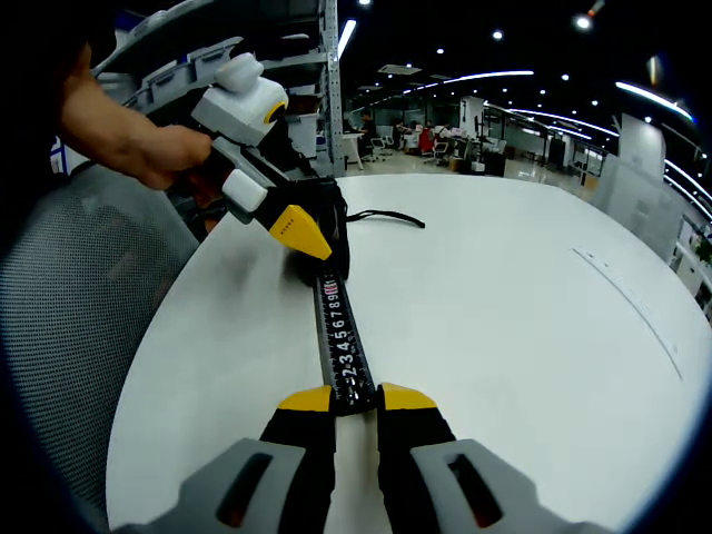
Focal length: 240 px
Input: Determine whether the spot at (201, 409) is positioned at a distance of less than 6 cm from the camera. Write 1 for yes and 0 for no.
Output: 0
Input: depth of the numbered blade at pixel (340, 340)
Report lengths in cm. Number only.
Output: 14
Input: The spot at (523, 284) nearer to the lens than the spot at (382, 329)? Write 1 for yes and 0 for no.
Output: 0
